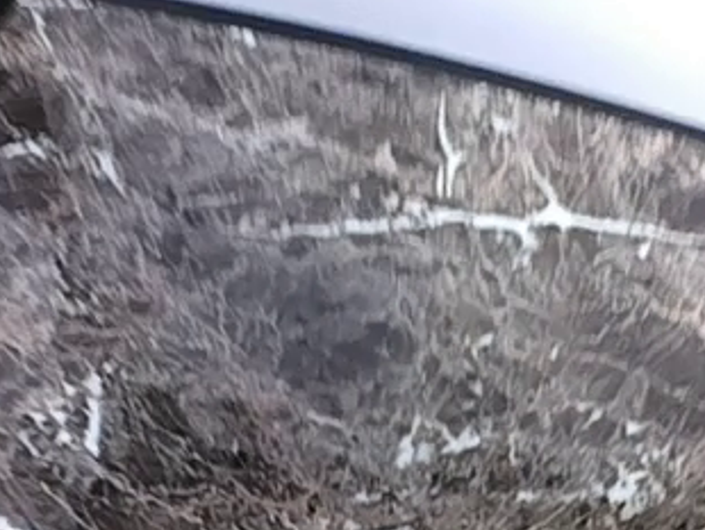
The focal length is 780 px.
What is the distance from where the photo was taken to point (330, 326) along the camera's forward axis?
387mm

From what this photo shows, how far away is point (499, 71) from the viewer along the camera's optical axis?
0.504 metres

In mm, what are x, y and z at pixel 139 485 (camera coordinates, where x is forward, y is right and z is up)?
(337, -97, -99)

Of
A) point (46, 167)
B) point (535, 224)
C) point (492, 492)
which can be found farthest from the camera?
point (535, 224)

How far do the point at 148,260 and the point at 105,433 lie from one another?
91 mm

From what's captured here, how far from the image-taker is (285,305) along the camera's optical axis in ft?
1.274

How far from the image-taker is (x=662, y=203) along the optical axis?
0.460 metres

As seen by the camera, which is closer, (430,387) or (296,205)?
(430,387)

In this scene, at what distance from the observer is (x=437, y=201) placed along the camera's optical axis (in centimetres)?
43.2

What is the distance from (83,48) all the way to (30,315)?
170 millimetres

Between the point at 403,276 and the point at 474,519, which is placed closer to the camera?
the point at 474,519

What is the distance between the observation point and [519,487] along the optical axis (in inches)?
14.36

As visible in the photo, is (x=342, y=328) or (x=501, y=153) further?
(x=501, y=153)

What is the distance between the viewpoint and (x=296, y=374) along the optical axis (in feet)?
1.226

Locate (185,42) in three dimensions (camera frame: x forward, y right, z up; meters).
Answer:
(0.452, -0.102, 0.133)

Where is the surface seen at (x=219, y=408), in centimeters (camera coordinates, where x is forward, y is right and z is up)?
(36.0, -6.3, -6.7)

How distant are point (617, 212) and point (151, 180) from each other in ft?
0.888

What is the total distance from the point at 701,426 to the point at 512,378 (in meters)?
0.114

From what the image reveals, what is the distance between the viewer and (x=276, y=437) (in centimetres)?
35.8

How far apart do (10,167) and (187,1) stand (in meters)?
0.171

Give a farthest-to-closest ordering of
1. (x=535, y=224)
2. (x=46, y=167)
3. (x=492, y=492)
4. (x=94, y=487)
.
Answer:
1. (x=535, y=224)
2. (x=46, y=167)
3. (x=492, y=492)
4. (x=94, y=487)

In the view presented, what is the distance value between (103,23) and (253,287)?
198mm

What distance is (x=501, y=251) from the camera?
1.391ft
